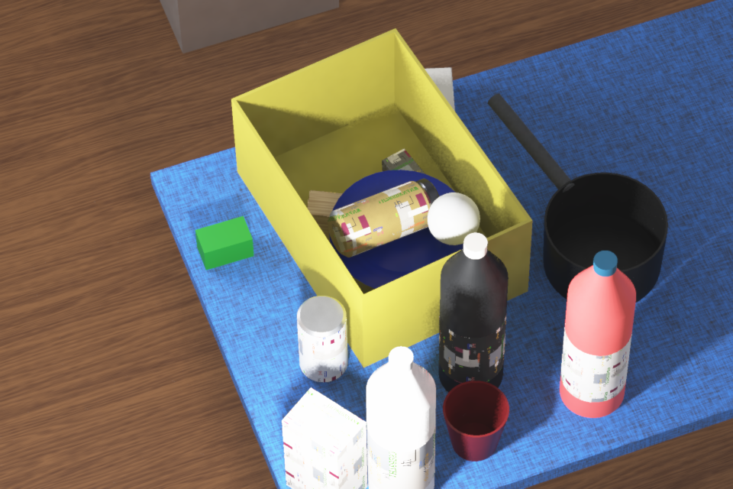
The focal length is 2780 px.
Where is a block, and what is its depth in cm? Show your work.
Position in the image: (224, 243)
Opposite edges: (198, 250), (250, 235)
Size in the image = √((250 − 198)² + (250 − 235)²) = 54 px
Real size ≈ 7.6 cm
Depth = focal length × real size / size in the image = 2780 × 7.6 / 54 = 391.3 cm
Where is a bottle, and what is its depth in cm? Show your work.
Position in the image: (473, 315)
Opposite edges: (440, 312), (506, 313)
Size in the image = √((506 − 440)² + (313 − 312)²) = 66 px
Real size ≈ 8.6 cm
Depth = focal length × real size / size in the image = 2780 × 8.6 / 66 = 362.2 cm
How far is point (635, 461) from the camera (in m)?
4.776
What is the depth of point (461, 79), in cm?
408.8
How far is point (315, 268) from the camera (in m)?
3.819
